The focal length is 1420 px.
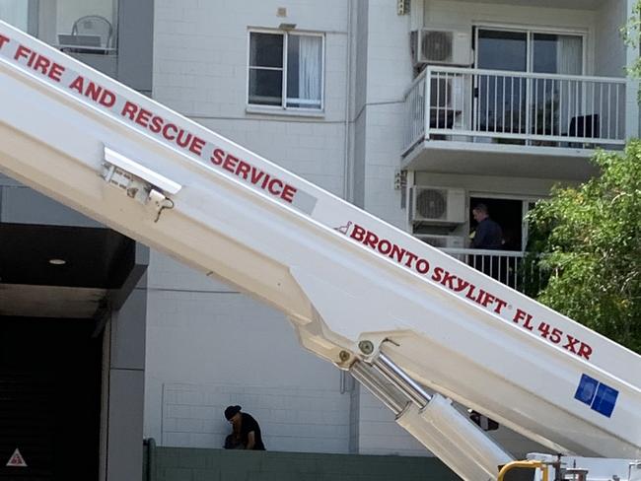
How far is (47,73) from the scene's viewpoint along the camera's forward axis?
7.92 metres

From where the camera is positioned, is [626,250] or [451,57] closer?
[626,250]

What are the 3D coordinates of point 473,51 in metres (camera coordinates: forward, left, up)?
(20.72, -2.24, 2.75)

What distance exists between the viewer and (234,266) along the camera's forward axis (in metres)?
7.80

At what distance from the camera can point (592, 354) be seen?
8031 millimetres

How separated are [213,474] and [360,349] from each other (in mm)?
11108

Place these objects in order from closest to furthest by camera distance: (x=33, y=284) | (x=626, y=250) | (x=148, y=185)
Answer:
(x=148, y=185)
(x=626, y=250)
(x=33, y=284)

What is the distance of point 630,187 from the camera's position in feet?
46.0

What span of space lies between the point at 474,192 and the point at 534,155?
1369 mm

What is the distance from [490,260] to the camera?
19.6 m

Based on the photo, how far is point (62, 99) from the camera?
25.5 feet

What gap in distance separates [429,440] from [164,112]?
7.73ft

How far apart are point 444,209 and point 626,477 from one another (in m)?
12.7

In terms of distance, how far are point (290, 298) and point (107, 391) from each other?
8441 millimetres

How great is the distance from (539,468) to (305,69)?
546 inches

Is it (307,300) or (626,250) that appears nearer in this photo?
(307,300)

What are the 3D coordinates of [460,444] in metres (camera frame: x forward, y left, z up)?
(7.87, -0.77, -1.13)

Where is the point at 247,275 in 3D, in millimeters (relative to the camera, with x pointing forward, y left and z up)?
(7820, 404, -193)

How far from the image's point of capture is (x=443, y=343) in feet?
25.5

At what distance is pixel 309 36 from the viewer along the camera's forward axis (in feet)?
68.0

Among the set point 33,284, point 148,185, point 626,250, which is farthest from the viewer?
point 33,284

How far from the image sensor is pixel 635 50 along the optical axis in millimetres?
20047

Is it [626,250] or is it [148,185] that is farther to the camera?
[626,250]
